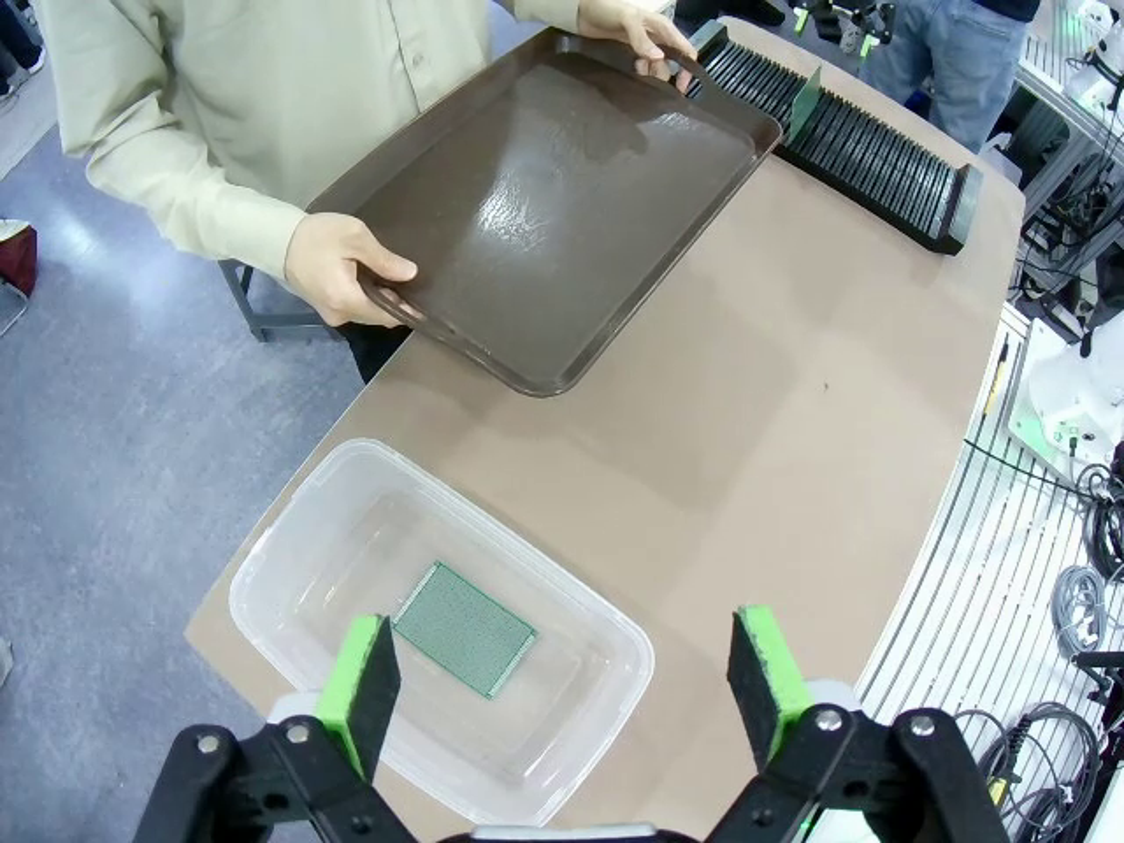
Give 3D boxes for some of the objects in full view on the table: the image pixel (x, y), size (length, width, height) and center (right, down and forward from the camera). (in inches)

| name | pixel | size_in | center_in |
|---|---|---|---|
| clear plastic container | [366, 527] | [13.0, 8.4, 3.9] | [-4.2, 7.3, 20.4] |

